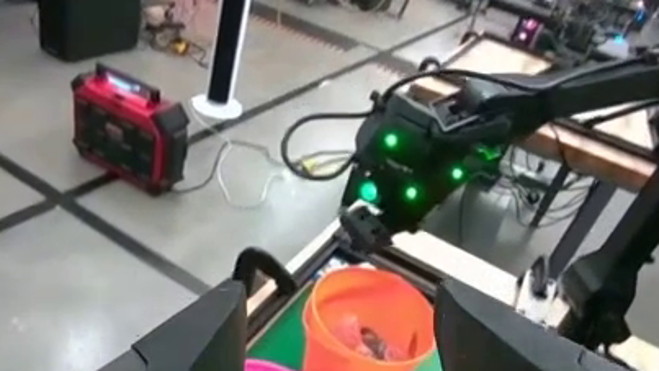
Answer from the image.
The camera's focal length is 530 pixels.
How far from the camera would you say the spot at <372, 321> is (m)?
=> approximately 0.657 m
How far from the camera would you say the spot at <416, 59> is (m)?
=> approximately 4.926 m
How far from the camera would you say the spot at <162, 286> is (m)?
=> approximately 1.832 m
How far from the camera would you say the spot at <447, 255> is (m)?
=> approximately 0.906 m
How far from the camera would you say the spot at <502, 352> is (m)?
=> approximately 0.078 m
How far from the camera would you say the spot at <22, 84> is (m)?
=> approximately 2.825 m
